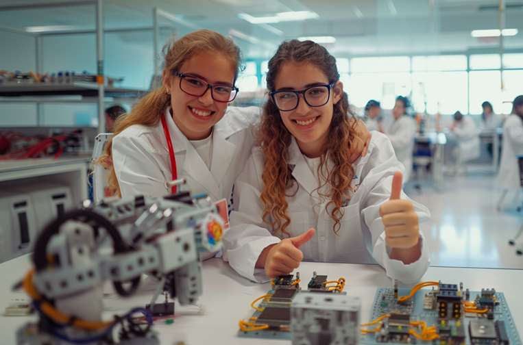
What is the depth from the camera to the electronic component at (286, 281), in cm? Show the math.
Edges: (272, 281), (300, 281)
Physical span across the line of sight ≈ 7.0 cm
Span in the image = 300 − 272 = 28 px
Focal length ≈ 510 px
Distance from the camera = focal length × physical span ÷ span in the image = 510 × 7.0 ÷ 28 = 127.5 cm
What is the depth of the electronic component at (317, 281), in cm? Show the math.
Edges: (315, 271), (315, 292)
Physical span across the line of sight ≈ 5.0 cm
Span in the image = 292 − 271 = 21 px
Distance from the camera = focal length × physical span ÷ span in the image = 510 × 5.0 ÷ 21 = 121.4 cm
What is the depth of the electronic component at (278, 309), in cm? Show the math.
Edges: (238, 335), (344, 279)
Physical span across the line of sight ≈ 26.5 cm
Span in the image = √((344 − 238)² + (335 − 279)²) = 120 px
Distance from the camera = focal length × physical span ÷ span in the image = 510 × 26.5 ÷ 120 = 112.6 cm
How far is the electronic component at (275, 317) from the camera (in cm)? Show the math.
Edges: (257, 317), (290, 318)
Physical span across the line of sight ≈ 6.8 cm
Span in the image = √((290 − 257)² + (318 − 317)²) = 33 px
Distance from the camera = focal length × physical span ÷ span in the image = 510 × 6.8 ÷ 33 = 105.1 cm
